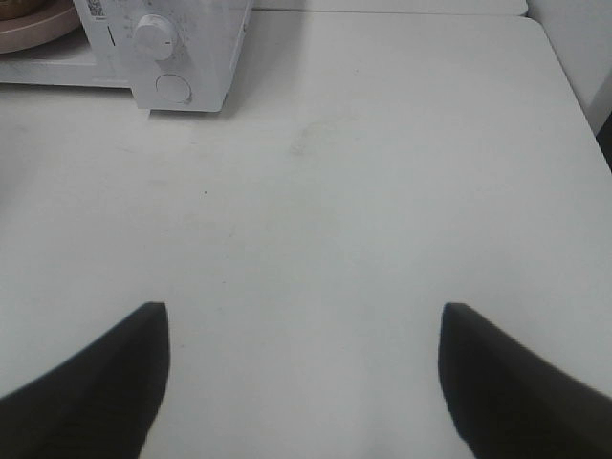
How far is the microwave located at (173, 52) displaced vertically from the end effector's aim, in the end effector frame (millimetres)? 50 mm up
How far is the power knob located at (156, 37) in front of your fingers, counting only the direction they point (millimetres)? 361 mm
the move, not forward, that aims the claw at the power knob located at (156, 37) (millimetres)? 127 mm to the left; 63 mm up
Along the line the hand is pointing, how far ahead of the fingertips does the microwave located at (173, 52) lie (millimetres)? 381 mm
